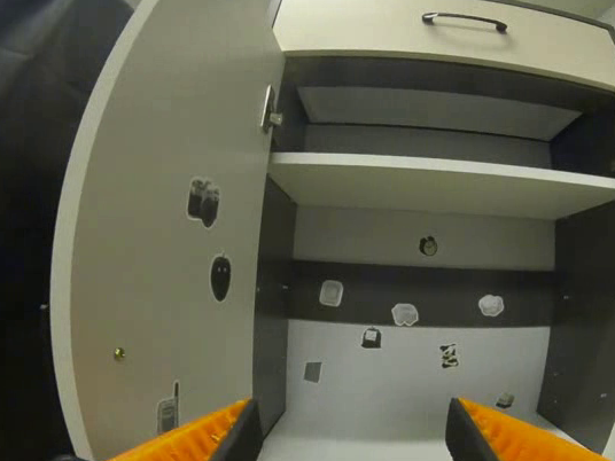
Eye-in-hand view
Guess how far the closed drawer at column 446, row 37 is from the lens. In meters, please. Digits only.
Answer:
0.380
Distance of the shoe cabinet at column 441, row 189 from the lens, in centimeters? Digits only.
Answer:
42.2
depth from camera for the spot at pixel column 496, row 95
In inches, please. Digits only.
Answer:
17.5
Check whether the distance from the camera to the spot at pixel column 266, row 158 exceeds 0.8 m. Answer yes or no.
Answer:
no
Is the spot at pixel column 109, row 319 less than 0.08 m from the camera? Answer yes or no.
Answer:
no
